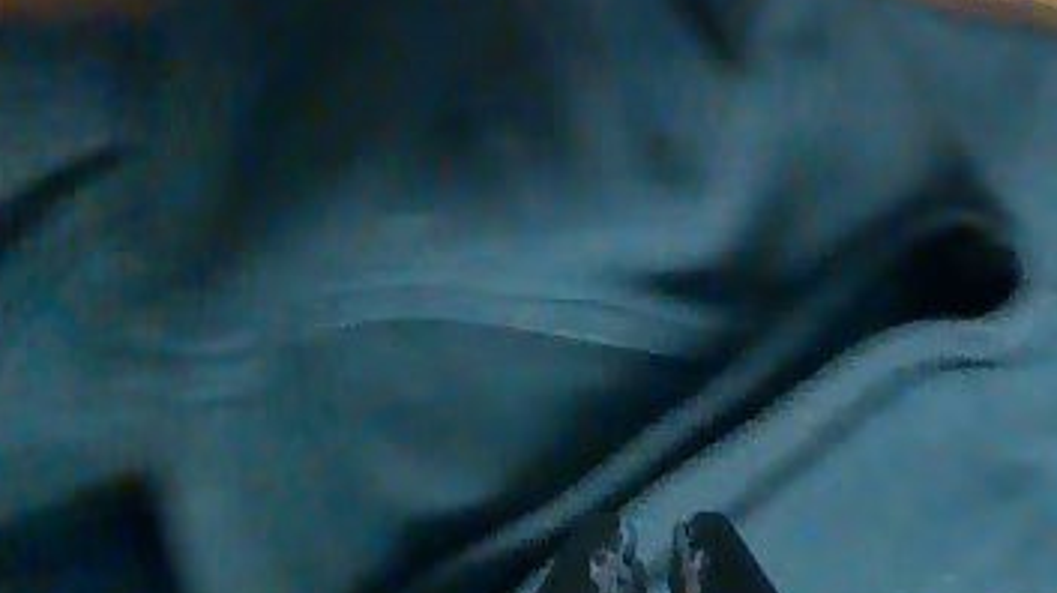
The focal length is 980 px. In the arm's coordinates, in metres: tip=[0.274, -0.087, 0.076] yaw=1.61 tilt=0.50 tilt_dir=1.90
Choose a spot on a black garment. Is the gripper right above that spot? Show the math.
Black garment: at (525, 229)
Going straight down, the gripper lands at: (441, 298)
Error right in the image ≈ 0.013 m
Error up in the image ≈ 0.011 m
Image right, in the arm's axes = (cos(yaw), sin(yaw)) = (cos(1.61), sin(1.61)) = (-0.039, 0.999)
Image up, in the arm's axes = (-sin(yaw), cos(yaw)) = (-0.999, -0.039)
Move = error right · image right + error up · image up = 0.013 · (-0.039, 0.999) + 0.011 · (-0.999, -0.039) = (-0.011, 0.013) m
Goal = tip + move = (0.274, -0.087) + (-0.011, 0.013) = (0.263, -0.074) m
Distance to move = √((-0.011)² + 0.013²) = 0.017 m
Lined up (within 0.02 m)? 0.017 < 0.02, so yes
